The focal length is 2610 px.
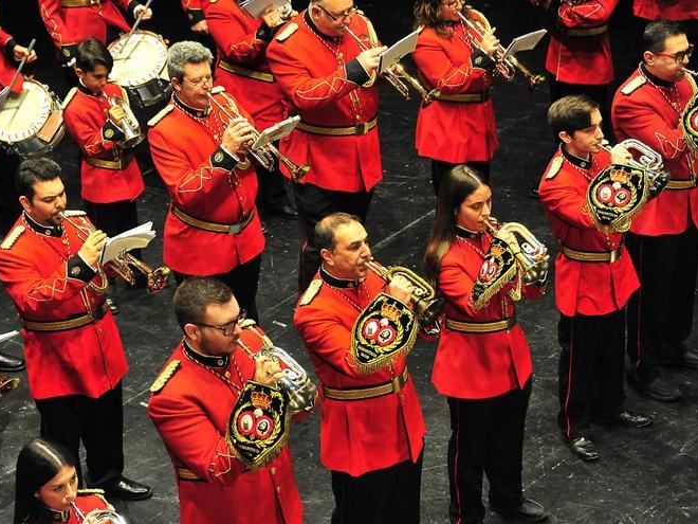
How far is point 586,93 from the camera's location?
16.1 meters

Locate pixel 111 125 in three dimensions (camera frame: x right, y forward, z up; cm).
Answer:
(-129, 1417, 74)

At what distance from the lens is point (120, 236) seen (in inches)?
414

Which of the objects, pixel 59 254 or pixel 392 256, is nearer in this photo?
pixel 59 254

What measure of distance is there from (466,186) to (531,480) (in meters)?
2.09

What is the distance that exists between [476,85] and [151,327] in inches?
90.2

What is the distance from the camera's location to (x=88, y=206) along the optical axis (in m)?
15.0

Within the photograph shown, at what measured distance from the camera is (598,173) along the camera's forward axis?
11.7m

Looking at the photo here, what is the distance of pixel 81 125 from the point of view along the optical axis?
14.3 meters

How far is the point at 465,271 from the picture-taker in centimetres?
1064

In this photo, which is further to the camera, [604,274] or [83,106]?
[83,106]

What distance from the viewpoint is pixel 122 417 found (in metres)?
12.0

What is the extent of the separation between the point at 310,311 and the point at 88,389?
6.23 feet

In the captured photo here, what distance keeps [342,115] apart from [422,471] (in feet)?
7.29

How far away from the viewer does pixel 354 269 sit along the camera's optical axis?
990 centimetres

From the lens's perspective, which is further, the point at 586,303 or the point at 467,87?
the point at 467,87

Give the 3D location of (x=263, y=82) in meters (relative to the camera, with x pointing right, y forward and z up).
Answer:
(-0.51, 15.73, 1.08)

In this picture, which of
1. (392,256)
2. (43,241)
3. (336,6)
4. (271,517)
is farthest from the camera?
(392,256)

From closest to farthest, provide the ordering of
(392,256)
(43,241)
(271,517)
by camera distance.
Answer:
(271,517) → (43,241) → (392,256)

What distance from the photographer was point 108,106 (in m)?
14.4

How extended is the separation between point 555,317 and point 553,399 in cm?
132

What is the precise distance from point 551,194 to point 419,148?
357 centimetres

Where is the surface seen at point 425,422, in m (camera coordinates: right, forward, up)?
(0.38, 12.95, -0.80)
